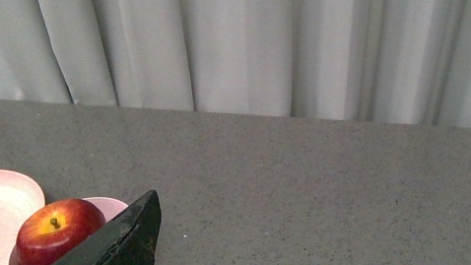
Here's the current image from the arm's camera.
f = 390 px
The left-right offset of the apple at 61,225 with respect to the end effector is 212 millimeters to the left.
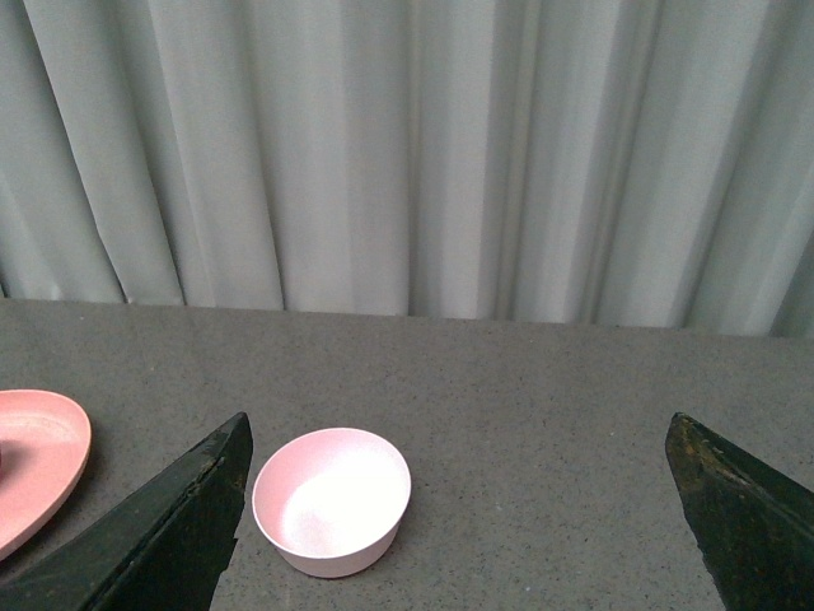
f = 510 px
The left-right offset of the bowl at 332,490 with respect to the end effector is 74 millimeters to the left.
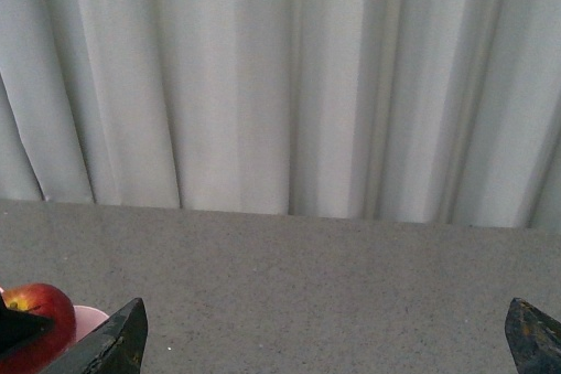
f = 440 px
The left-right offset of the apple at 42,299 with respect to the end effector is 217 millimeters to the left.
